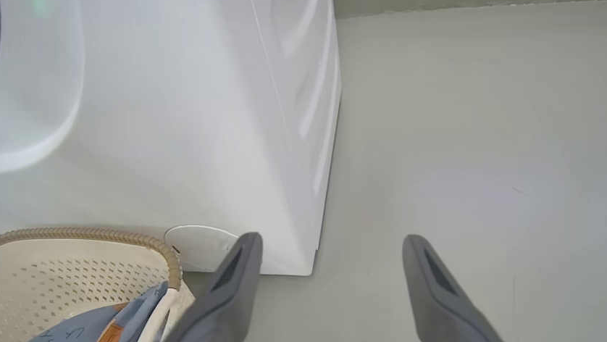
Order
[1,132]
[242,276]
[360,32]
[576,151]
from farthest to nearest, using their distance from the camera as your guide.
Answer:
[360,32], [576,151], [1,132], [242,276]

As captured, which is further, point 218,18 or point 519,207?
point 519,207

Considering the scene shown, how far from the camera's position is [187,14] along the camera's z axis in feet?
0.656

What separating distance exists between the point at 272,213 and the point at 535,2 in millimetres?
844

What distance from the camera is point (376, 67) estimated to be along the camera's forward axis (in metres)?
0.738

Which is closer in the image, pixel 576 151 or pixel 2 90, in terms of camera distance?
pixel 2 90

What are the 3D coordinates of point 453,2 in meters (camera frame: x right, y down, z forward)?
(0.355, -0.399, 0.828)

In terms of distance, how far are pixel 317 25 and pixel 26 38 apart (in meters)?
0.307

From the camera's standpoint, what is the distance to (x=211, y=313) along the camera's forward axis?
0.232ft

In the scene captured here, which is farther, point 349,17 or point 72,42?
point 349,17

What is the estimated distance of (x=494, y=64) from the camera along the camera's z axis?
0.673 metres

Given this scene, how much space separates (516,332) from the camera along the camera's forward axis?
35.6 centimetres

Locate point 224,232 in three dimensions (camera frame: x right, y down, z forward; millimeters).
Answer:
(-83, 65, 375)

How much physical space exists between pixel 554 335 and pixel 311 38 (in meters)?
0.422

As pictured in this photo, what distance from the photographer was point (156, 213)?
14.27 inches

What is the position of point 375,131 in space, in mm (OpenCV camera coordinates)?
(125, -68, 607)

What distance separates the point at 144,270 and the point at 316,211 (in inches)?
8.29

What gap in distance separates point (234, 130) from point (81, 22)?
0.110 metres

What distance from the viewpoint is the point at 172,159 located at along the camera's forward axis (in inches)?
11.64

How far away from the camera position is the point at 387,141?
1.925 feet

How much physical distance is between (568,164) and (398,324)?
1.130 ft

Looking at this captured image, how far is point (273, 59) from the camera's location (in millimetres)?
289

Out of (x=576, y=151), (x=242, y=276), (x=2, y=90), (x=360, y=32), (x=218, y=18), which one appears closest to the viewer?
(x=242, y=276)
